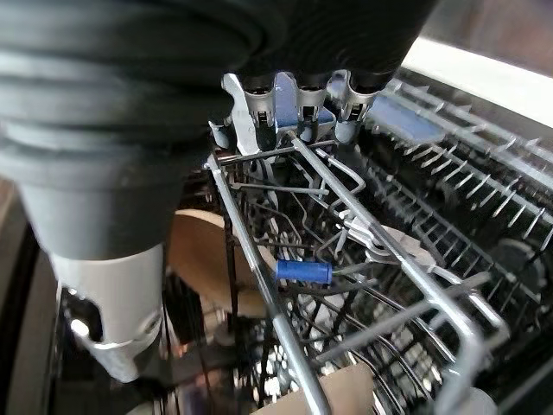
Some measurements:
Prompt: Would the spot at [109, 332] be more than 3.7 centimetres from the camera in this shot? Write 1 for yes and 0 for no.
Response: 1

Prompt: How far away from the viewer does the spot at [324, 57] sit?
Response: approx. 9.0 centimetres

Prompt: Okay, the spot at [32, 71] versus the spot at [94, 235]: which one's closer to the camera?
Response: the spot at [32, 71]

